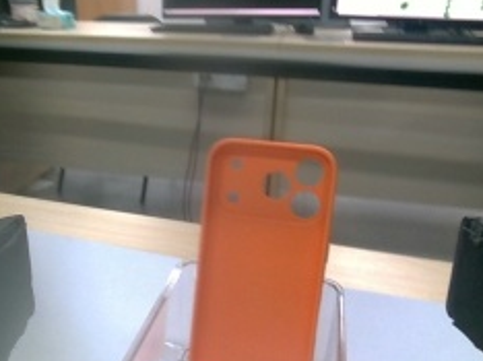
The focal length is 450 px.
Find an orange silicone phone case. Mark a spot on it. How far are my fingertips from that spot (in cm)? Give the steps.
Where the fingertips would meet: pixel (234, 227), depth ≈ 11.2 cm
Orange silicone phone case: pixel (269, 199), depth ≈ 26.7 cm
Ahead = object depth - fingertip depth = 26.7 - 11.2 = 15.5 cm
Right of the fingertips ≈ 3.3 cm
Down from the fingertips ≈ -0.8 cm
Total distance = √(ahead² + right² + down²) = √(15.5² + 3.3² + (-0.8)²) = 15.9 cm
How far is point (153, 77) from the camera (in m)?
1.481
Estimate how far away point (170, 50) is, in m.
1.107
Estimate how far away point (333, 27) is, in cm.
159.0
